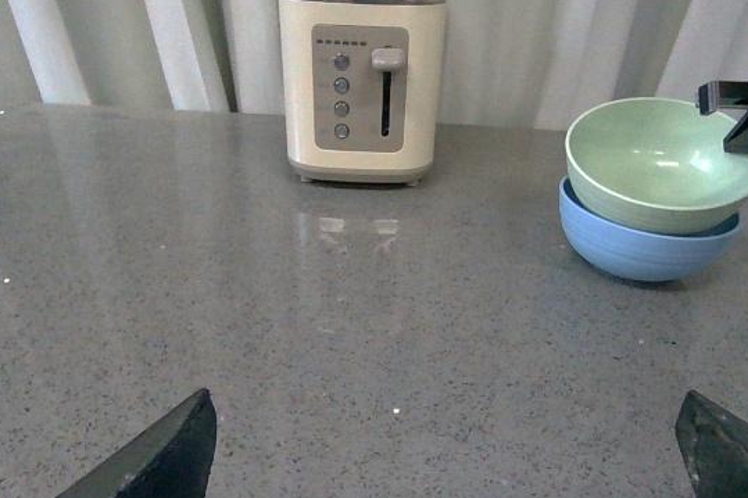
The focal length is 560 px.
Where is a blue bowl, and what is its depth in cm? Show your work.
Pixel: (640, 247)
Opposite edges: (561, 220), (720, 255)
Span in the image = √((720 − 561)² + (255 − 220)²) = 163 px
Real span ≈ 11.1 cm
Depth = focal length × real span ÷ span in the image = 560 × 11.1 ÷ 163 = 38.1 cm
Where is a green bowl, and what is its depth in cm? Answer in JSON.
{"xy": [647, 161], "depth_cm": 44.8}
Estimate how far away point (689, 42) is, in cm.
69.1
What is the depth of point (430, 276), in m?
0.426
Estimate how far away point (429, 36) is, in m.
0.479
